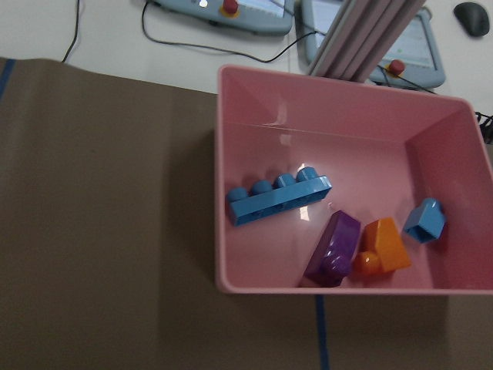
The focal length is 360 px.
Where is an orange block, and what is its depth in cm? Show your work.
Location: (384, 254)
Edge pixels: (371, 224), (384, 272)
Apparent size = √((384 - 371)² + (272 - 224)²) = 50 px
Actual size ≈ 5.9 cm
Distance = focal length · actual size / apparent size = 360 · 5.9 / 50 = 42.5 cm
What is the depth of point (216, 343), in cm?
37.2
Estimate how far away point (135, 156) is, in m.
0.43
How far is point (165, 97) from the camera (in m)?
0.48
